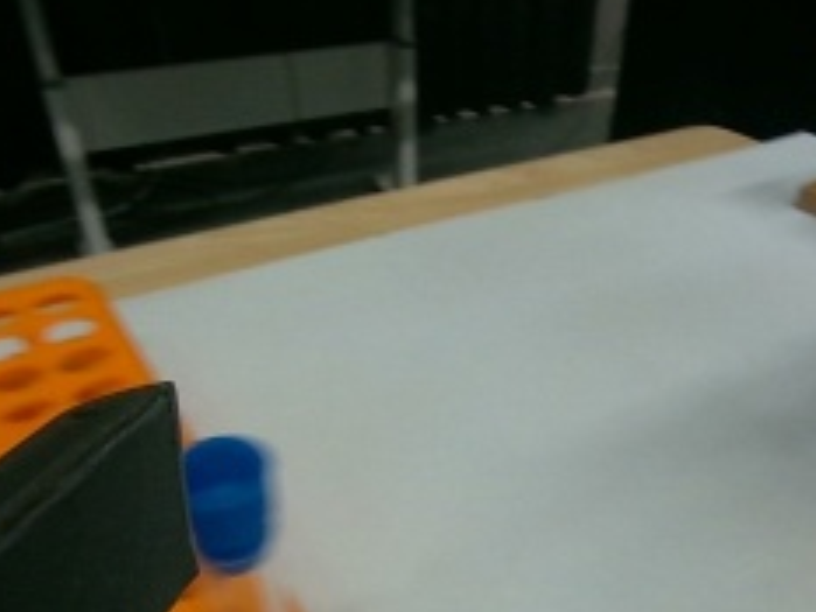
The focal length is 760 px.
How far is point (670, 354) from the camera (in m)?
0.367
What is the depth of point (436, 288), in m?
0.408
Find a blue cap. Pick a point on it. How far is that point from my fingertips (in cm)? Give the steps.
Where the fingertips would meet: at (534, 439), depth ≈ 11.4 cm
Blue cap: at (225, 459), depth ≈ 12.2 cm
Forward = object depth − fingertip depth = 12.2 − 11.4 = 0.8 cm
Right of the fingertips ≈ -4.9 cm
Down from the fingertips ≈ 0.4 cm
Straight-line distance = √(forward² + right² + down²) = √(0.8² + (-4.9)² + 0.4²) = 5.0 cm
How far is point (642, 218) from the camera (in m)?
0.490
